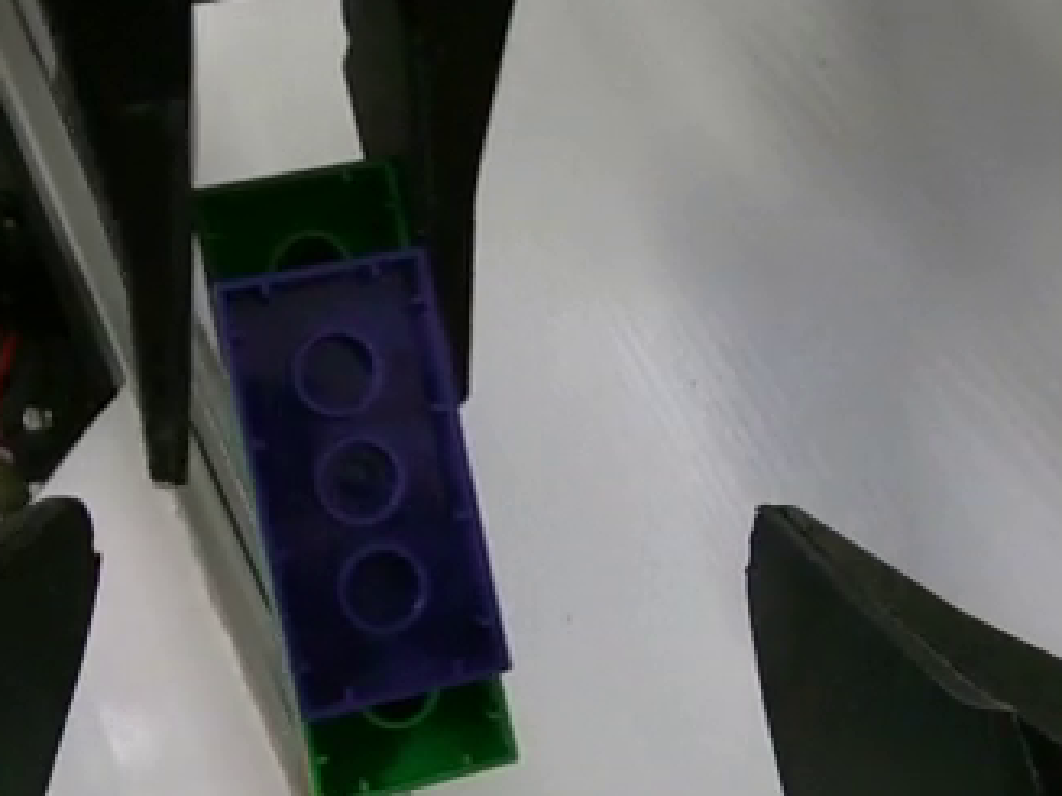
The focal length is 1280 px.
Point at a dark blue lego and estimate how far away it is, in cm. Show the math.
Pixel: (341, 367)
Endpoints: (319, 270), (407, 698)
Apparent span = √((407 - 319)² + (698 - 270)²) = 437 px
Physical span ≈ 6.3 cm
Depth = focal length × physical span / apparent span = 1280 × 6.3 / 437 = 18.5 cm
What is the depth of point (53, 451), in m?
0.540
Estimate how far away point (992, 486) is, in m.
0.292
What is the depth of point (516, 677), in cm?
38.1
